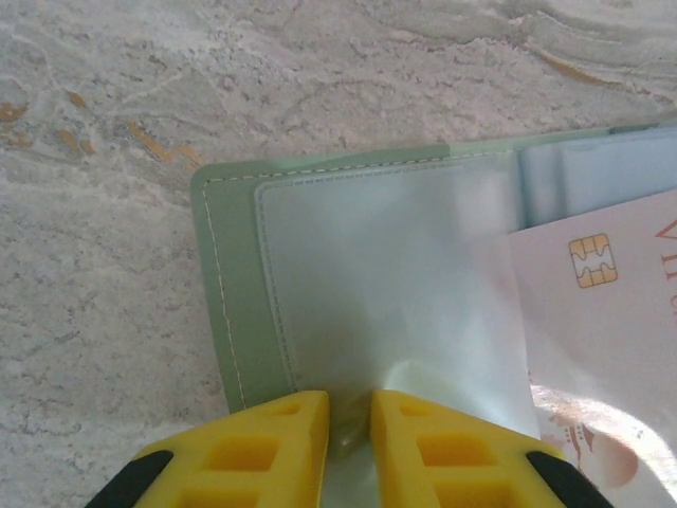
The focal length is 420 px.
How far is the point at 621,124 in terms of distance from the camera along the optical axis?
107 mm

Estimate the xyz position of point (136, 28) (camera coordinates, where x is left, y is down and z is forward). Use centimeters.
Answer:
(4.7, -5.2, 9.4)

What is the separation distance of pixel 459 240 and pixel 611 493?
0.220ft

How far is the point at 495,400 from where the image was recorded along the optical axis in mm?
95

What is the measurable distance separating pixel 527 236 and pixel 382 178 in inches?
1.40

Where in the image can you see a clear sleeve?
[391,265]

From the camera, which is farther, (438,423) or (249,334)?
(249,334)

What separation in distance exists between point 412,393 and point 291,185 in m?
0.055

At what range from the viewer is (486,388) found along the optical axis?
0.095 meters

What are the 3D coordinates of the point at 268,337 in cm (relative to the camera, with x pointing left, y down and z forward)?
(1.7, 1.8, 9.3)

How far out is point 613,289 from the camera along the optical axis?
0.302 ft

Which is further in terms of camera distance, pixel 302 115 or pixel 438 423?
pixel 302 115

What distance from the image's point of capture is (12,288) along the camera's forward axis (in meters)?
0.089

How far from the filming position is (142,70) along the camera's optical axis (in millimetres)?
94

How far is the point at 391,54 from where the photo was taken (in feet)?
0.330

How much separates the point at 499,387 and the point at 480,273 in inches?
1.05

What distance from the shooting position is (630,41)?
109 millimetres
